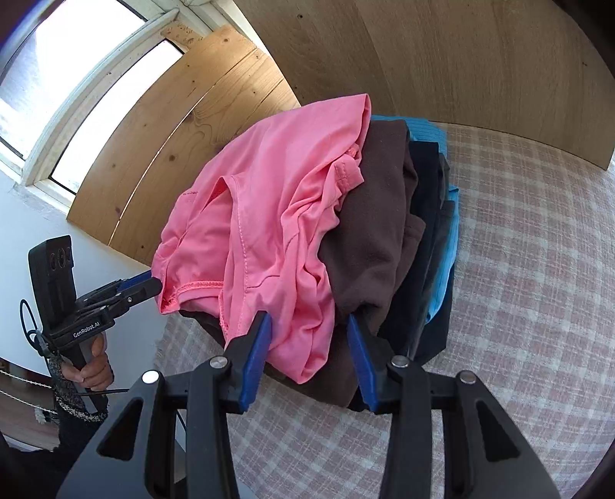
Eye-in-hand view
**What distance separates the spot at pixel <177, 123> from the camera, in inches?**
11.7 in from the camera.

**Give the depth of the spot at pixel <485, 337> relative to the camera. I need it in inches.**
It's 6.5 in away.

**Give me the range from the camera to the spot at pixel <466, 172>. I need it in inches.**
Around 9.1 in.

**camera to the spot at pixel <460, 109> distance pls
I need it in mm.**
I'd say 249 mm.

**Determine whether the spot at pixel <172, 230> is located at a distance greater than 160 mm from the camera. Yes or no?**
yes

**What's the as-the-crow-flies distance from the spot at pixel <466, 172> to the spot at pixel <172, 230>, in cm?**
Approximately 34.0 cm.

